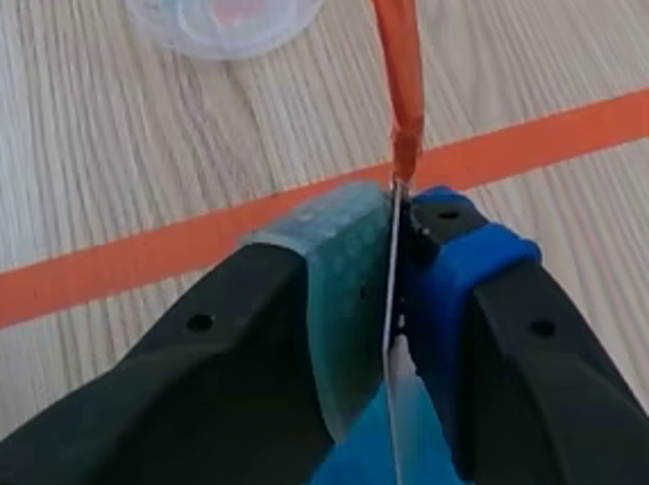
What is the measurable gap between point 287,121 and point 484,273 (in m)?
0.241

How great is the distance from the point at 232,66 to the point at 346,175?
0.067 m

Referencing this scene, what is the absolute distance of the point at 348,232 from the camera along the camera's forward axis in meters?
0.113

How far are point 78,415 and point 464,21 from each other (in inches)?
11.58

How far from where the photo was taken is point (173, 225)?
31.9cm

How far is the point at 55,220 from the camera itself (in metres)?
0.326

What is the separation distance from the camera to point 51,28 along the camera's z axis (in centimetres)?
36.6

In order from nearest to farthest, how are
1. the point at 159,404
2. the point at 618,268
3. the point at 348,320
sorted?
the point at 159,404 → the point at 348,320 → the point at 618,268

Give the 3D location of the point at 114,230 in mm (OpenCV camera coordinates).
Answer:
(-70, -5, 322)

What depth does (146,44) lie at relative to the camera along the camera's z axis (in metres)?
0.357

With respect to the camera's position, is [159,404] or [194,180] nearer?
[159,404]

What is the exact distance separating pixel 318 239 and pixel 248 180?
0.717 ft

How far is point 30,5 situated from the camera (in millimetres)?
372

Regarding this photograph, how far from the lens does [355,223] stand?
11.4 cm

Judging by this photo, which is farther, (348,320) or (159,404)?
(348,320)

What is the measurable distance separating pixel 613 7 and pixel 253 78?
14.5cm

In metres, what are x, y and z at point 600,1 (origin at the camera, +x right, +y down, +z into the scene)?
(0.110, -0.097, 0.341)

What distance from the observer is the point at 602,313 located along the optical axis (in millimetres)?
283

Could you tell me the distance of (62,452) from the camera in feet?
0.244

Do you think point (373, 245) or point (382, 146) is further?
point (382, 146)

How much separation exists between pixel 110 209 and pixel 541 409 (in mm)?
268

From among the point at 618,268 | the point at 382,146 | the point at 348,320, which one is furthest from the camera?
the point at 382,146

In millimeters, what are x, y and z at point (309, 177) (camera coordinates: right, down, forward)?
(-4, -23, 321)
